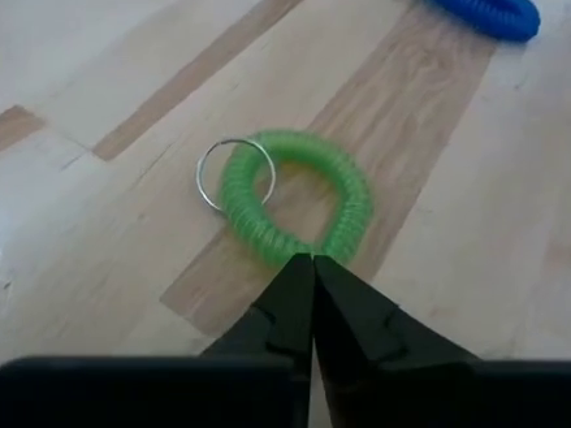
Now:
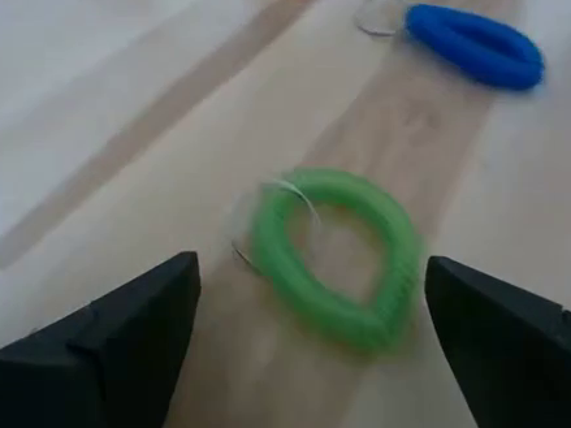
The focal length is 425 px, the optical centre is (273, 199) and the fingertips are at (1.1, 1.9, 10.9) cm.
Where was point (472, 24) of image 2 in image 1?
out of view
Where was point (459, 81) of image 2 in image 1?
[467, 33]
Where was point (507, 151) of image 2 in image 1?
[505, 89]
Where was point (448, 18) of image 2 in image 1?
out of view
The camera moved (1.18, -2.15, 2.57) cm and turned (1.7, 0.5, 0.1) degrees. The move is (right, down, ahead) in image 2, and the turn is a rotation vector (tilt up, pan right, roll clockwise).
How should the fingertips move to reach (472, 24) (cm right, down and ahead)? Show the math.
Match in image 1: out of view, so can't triangulate
Depth ≈ 17.1 cm
Right of the camera = (x - centre x) · depth / focal length = (472 - 273) · 17.1 / 425 = 8.0 cm
Down from the camera = (y - centre y) · depth / focal length = (24 - 199) · 17.1 / 425 = -7.0 cm
Offset = (right, down, depth) - fingertips = (8.0, -7.0, 17.1) - (1.1, 1.9, 10.9) = (6.9, -8.9, 6.2) cm
Between the fingers? no
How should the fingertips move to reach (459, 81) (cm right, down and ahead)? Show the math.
Match in image 1: (467, 33)
Lens distortion: small
Corrected for the turn = (467, 33) rotated by (-1.7, -0.5, -0.1) degrees = (460, 48)
Shift in y = 48 - 81 = -33 px
Pixels from centre = 48 - 199 = -151 px
Depth = (focal length · move down - pixels from centre · move ahead) / shift = (425 · (-2.15) - (-151) · 2.57) / (-33) = (-913.75 - (-388.07)) / (-33) = -525.68 / (-33) = 15.9 cm
Right of the camera = (x - centre x) · depth / focal length = (459 - 273) · 15.9 / 425 = 7.0 cm
Down from the camera = (y - centre y) · depth / focal length = (81 - 199) · 15.9 / 425 = -4.4 cm
Offset = (right, down, depth) - fingertips = (7.0, -4.4, 15.9) - (1.1, 1.9, 10.9) = (5.9, -6.3, 5.0) cm
Between the fingers? no
